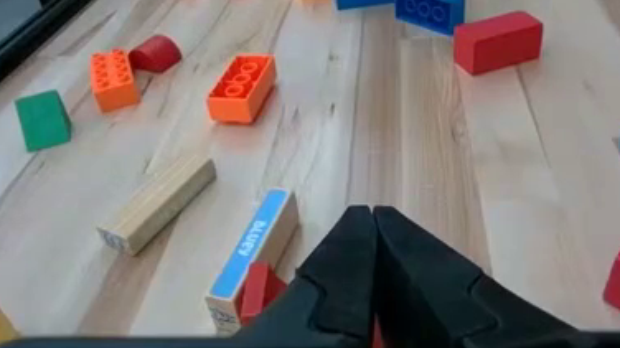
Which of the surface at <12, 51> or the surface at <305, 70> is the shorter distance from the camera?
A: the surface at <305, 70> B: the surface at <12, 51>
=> A
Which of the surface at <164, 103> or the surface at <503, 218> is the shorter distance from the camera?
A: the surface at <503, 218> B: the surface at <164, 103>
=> A
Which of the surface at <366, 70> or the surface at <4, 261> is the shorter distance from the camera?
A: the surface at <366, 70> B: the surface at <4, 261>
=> B
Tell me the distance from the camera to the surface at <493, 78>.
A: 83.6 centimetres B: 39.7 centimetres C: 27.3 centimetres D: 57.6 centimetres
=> B
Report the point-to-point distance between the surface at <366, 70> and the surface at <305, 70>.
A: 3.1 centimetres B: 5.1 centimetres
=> B
